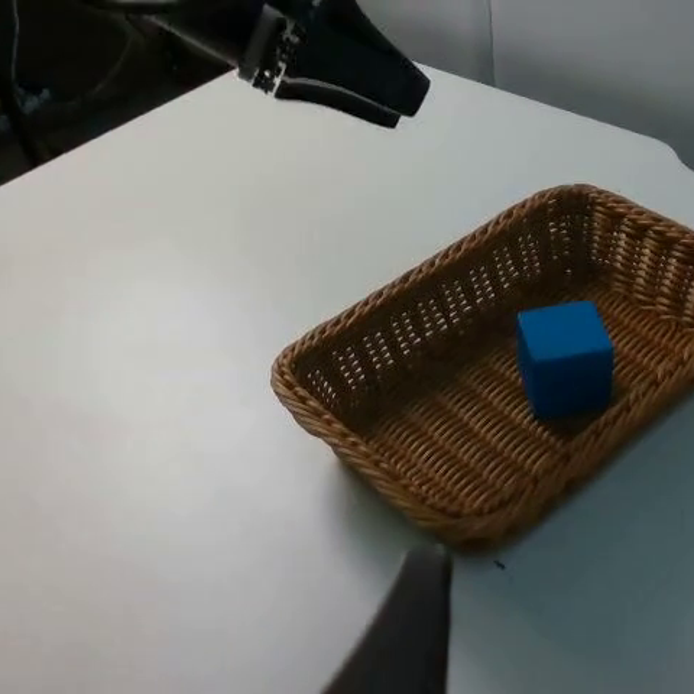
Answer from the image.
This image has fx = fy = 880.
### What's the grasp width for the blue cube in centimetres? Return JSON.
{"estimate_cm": 6.0}

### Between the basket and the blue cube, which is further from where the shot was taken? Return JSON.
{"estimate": "blue cube"}

